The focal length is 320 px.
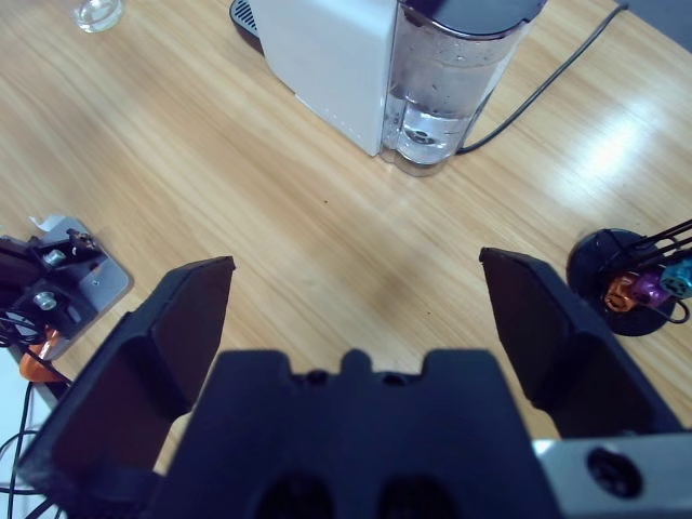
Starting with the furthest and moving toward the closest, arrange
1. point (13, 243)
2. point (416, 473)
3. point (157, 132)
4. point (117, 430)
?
point (157, 132) → point (13, 243) → point (117, 430) → point (416, 473)

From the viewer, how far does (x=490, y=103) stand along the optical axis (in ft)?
1.249

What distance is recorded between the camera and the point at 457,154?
0.362 meters

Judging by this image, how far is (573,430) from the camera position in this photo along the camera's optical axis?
0.250ft

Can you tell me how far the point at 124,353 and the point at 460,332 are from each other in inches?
11.51

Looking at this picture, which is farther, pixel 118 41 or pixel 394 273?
pixel 118 41

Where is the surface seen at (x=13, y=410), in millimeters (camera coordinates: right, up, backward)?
(-326, -130, -291)

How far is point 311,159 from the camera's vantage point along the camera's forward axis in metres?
0.362

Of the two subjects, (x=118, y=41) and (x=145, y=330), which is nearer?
(x=145, y=330)

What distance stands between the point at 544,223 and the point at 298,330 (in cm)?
28.2

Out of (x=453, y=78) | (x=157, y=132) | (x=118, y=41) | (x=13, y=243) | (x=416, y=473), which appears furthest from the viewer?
(x=118, y=41)

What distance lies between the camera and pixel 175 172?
0.357 meters

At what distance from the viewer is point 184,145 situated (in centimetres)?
36.6

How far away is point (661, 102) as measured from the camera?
38.4 centimetres

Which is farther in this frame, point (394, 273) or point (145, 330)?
point (394, 273)

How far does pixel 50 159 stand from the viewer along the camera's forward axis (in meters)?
0.361

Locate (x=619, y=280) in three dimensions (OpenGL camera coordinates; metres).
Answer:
(0.242, -0.006, -0.292)

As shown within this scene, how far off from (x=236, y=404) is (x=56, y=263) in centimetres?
35.1

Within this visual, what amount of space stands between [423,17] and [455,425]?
0.778 feet

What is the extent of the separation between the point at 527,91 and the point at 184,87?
414 mm

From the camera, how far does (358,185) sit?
354 millimetres

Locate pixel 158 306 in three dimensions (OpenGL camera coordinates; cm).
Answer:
(-4.9, -0.8, -7.9)

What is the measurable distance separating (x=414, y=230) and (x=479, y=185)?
0.091 metres
